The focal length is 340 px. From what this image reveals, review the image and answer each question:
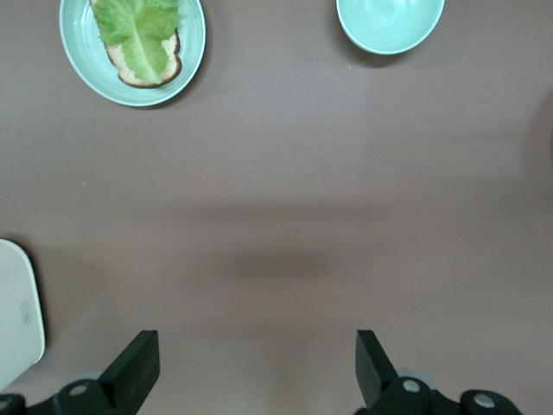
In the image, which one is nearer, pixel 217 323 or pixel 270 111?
pixel 270 111

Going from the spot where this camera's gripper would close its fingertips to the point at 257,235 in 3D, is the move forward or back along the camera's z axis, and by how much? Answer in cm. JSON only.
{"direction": "forward", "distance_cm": 36.9}

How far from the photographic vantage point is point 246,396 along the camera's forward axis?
0.603 m

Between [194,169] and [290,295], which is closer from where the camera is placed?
[194,169]

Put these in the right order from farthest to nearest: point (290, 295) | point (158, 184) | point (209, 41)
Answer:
point (290, 295)
point (158, 184)
point (209, 41)

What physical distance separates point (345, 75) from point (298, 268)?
11.85 inches

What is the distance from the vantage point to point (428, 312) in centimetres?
55.6

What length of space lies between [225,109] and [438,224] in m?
0.372

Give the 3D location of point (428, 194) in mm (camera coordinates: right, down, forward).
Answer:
(229, -26, 512)

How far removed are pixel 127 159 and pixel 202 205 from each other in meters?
0.134

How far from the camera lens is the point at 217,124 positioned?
49.7 centimetres

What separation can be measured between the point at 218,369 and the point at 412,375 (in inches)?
13.48

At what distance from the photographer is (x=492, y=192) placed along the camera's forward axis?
0.510m

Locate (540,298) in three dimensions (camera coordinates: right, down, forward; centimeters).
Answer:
(43.0, 14.4, 54.6)

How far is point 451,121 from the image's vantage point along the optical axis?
0.488 m

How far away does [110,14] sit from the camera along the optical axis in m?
0.446

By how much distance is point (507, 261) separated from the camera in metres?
0.533

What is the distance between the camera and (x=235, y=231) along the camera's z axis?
0.533 m

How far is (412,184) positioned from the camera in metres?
0.509

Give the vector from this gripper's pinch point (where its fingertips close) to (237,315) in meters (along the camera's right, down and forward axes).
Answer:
(-0.061, 0.114, 0.402)

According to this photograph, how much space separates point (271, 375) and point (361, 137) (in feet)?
1.422

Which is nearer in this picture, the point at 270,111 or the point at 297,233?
the point at 270,111

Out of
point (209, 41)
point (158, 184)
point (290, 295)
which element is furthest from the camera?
point (290, 295)

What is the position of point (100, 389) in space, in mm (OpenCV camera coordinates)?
(-56, 56, 105)

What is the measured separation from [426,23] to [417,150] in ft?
0.548

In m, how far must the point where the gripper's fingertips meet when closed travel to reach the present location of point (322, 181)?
0.370

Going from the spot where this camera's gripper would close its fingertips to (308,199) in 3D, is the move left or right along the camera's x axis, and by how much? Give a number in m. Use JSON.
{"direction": "right", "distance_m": 0.055}
